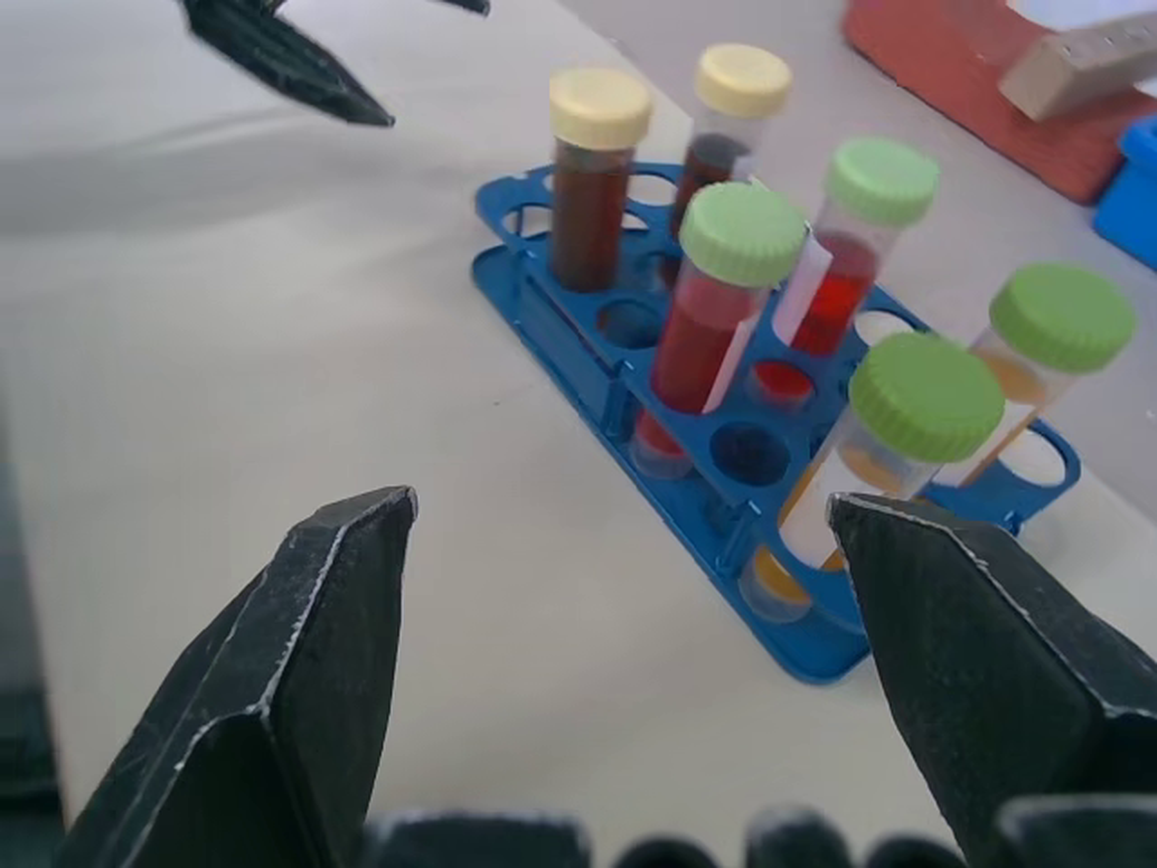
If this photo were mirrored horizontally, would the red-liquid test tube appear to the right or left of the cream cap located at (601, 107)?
left

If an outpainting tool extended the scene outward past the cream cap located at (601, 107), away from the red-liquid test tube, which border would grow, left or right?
left

